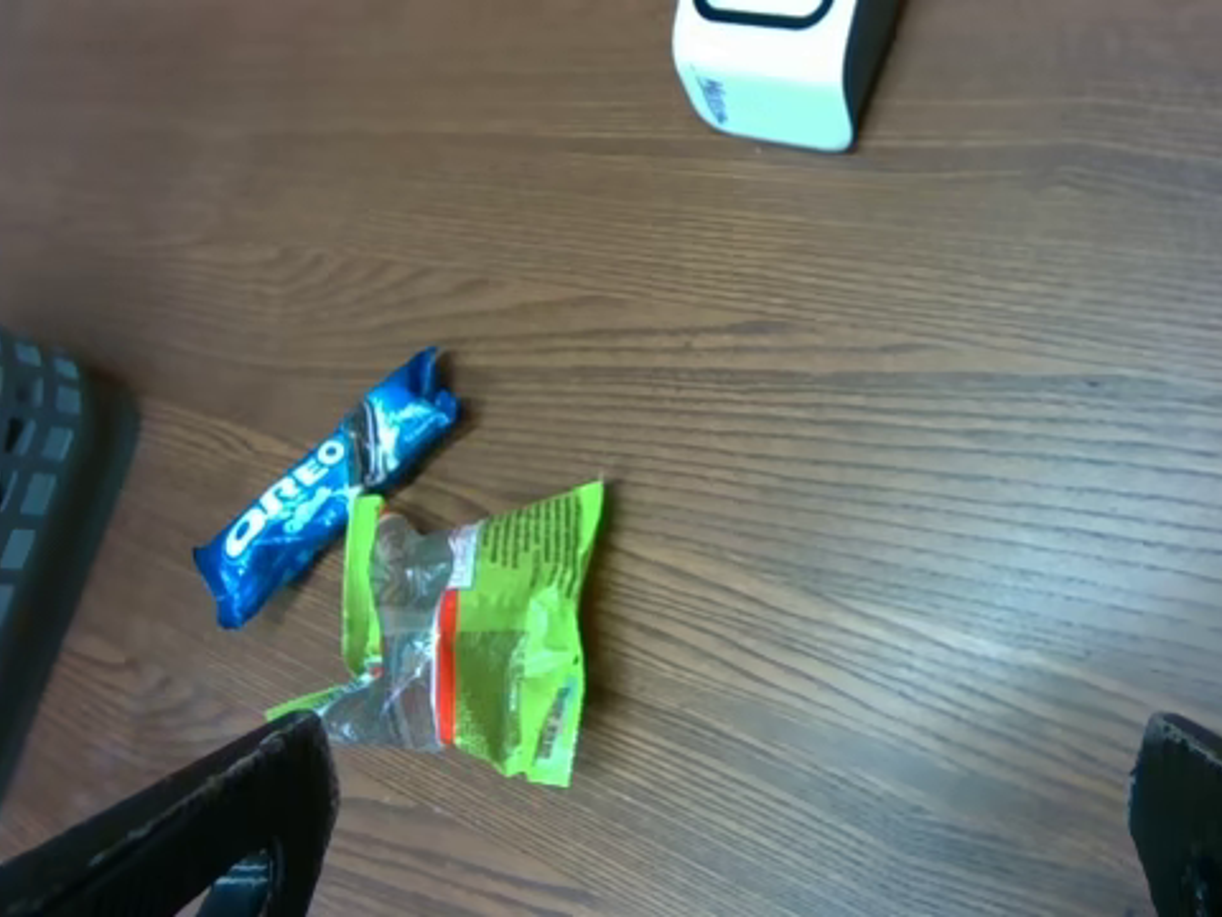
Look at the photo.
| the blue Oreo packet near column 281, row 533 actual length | 17.2 centimetres. |
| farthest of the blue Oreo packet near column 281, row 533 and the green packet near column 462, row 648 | The blue Oreo packet. |
